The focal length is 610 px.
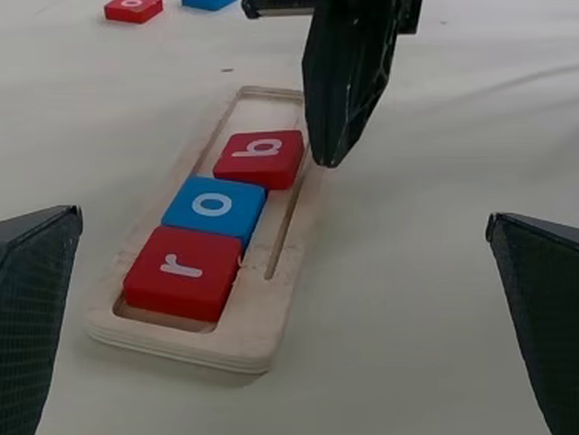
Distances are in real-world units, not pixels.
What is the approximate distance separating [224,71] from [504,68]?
0.16 metres

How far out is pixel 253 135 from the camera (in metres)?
0.25

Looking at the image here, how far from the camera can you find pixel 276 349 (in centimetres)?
17.8

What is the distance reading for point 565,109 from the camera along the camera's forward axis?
310 millimetres

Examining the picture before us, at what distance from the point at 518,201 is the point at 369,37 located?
0.09 metres

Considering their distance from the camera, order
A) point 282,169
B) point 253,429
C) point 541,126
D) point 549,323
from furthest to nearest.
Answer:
point 541,126
point 282,169
point 253,429
point 549,323

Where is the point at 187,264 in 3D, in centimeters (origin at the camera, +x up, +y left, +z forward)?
(-1.5, 3.3, 19.3)

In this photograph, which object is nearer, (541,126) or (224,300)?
(224,300)

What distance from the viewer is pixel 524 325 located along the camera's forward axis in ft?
0.31

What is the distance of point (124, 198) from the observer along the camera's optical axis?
0.782 feet

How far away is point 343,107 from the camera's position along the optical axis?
218 mm

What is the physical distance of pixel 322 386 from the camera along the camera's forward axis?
0.556ft

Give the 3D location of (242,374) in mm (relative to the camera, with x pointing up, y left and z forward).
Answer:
(-44, 13, 172)

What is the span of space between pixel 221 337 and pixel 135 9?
28.7cm

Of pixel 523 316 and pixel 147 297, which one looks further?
pixel 147 297

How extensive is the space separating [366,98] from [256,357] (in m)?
0.11

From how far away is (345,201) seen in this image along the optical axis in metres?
0.24

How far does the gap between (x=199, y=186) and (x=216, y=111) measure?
82mm

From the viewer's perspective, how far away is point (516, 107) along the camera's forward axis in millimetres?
310

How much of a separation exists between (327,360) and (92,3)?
359 mm

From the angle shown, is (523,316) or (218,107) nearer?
(523,316)

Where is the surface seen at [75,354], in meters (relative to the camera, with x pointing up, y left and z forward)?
(-0.041, 0.063, 0.175)

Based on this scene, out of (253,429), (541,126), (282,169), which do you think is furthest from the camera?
(541,126)
